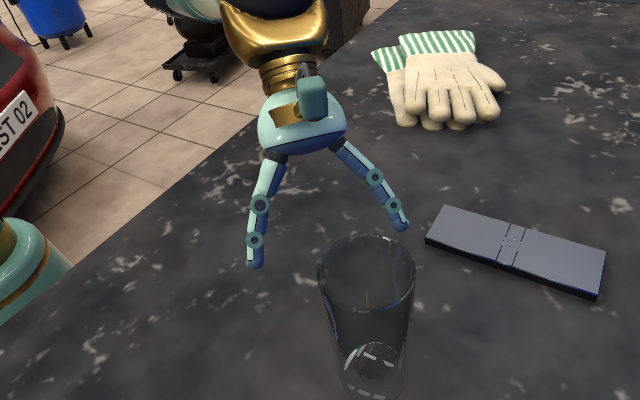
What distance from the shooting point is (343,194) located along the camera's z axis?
0.461 metres

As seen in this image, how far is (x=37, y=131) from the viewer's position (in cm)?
179.5

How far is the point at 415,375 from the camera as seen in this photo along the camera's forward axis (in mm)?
307

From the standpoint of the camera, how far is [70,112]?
8.713 feet

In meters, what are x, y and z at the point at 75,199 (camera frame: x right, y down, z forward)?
(-1.138, -0.002, 1.983)

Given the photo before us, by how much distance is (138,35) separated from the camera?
3565 millimetres

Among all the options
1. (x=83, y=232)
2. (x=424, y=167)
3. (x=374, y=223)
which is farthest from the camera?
(x=83, y=232)

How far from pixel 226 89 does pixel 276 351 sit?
8.186 feet

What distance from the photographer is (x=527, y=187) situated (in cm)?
43.5

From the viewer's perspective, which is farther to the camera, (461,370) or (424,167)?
(424,167)

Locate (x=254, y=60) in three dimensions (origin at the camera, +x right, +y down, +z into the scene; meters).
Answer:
(-0.040, -0.086, 0.263)

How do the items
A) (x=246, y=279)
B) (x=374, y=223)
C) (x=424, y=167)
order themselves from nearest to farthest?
(x=246, y=279)
(x=374, y=223)
(x=424, y=167)

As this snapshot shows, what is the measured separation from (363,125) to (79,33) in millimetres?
4149

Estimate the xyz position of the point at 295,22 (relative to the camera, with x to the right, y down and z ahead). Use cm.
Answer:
(-1.5, -10.9, 26.2)

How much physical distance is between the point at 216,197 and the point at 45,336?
20.5 centimetres

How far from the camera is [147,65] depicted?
10.056ft

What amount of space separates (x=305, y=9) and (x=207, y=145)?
2006mm

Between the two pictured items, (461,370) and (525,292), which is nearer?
(461,370)

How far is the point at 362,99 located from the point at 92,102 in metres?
2.648

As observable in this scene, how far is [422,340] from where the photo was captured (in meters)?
0.326

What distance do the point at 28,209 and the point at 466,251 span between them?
7.132ft

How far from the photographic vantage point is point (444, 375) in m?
0.305

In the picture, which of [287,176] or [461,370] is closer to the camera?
[461,370]
